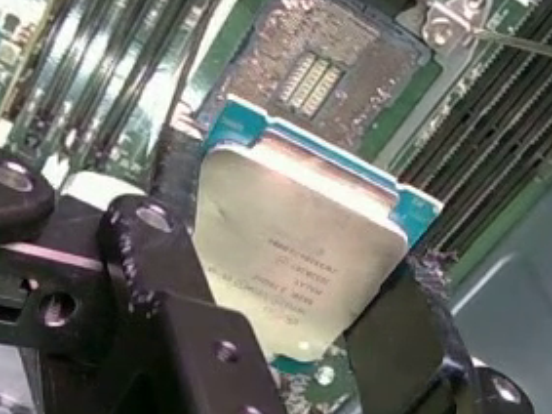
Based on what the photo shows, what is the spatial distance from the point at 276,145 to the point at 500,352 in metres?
0.150

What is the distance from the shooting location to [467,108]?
25.2cm

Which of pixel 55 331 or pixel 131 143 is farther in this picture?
pixel 131 143

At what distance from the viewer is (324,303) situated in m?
0.154

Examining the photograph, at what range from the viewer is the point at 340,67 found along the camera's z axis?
9.60 inches

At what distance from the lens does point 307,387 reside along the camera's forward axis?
1.031 feet

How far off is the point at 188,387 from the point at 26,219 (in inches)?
1.39

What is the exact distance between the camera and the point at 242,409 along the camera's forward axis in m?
0.076

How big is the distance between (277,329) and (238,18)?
11.3 cm

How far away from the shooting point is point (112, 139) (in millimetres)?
253

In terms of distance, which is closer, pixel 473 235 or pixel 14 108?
pixel 14 108

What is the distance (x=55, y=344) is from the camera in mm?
103

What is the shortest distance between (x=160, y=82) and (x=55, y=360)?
152 mm

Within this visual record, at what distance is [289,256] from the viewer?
0.485ft

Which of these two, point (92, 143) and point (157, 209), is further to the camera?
point (92, 143)

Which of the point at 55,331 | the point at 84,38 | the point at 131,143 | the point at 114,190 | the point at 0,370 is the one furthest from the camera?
the point at 0,370

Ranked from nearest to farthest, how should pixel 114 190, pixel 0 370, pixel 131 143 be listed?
pixel 114 190 < pixel 131 143 < pixel 0 370

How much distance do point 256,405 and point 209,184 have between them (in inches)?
2.66

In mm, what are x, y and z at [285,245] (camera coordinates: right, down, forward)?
(2, 7, 146)

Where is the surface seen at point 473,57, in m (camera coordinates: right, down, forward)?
(0.060, -0.046, 0.246)

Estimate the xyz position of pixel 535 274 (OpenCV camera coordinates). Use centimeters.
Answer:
(8.5, 2.2, 25.8)

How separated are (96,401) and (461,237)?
0.662 feet

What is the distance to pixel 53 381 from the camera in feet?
0.339
